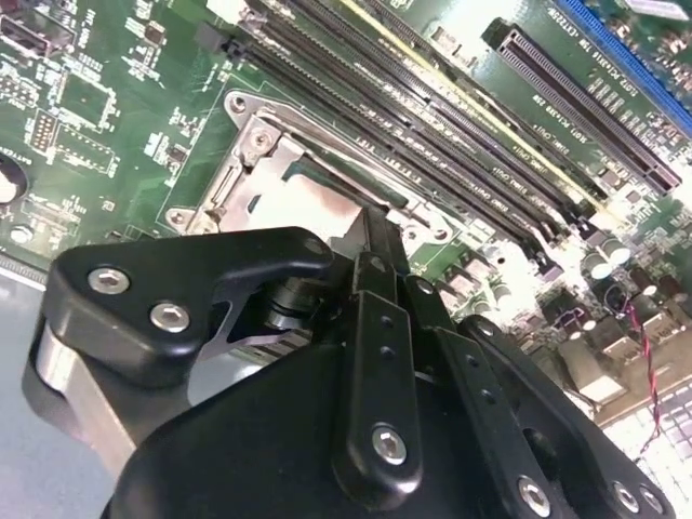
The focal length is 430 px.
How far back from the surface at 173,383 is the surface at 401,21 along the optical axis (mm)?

65 millimeters.

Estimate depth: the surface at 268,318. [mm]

107 millimeters.

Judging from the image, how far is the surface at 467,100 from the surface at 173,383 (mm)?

129 millimeters.

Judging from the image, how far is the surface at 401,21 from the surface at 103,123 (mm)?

112 millimeters.

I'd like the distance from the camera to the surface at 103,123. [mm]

156 millimeters.

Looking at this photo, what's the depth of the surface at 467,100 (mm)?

148 millimeters.

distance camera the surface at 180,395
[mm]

71 millimeters.

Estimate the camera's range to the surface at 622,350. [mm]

203 millimeters.

